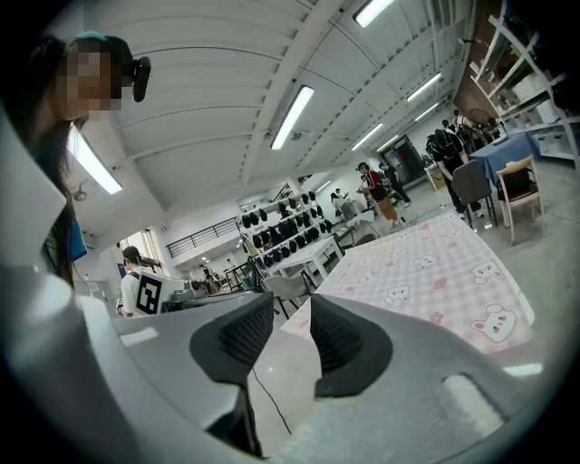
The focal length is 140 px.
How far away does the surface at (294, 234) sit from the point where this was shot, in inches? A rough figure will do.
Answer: 119
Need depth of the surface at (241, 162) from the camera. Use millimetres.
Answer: 2670
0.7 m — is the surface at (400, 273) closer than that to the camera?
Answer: yes
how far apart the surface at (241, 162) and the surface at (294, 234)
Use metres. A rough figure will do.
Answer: 1.95
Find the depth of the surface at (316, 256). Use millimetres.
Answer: 1574
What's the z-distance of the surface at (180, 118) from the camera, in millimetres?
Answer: 1123
